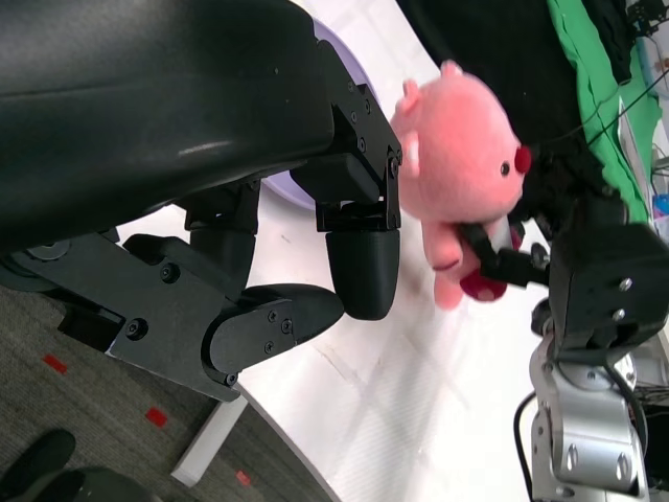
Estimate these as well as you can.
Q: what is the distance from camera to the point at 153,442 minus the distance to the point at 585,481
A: ~64.1 cm
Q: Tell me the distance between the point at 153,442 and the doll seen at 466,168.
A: ~92.4 cm
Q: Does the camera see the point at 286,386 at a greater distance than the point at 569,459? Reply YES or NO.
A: YES
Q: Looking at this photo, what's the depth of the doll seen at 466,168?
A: ~28.9 cm
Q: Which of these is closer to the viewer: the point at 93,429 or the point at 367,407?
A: the point at 367,407
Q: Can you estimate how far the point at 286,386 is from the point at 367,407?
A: ~9.7 cm
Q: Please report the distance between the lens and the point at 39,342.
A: ~79.6 cm
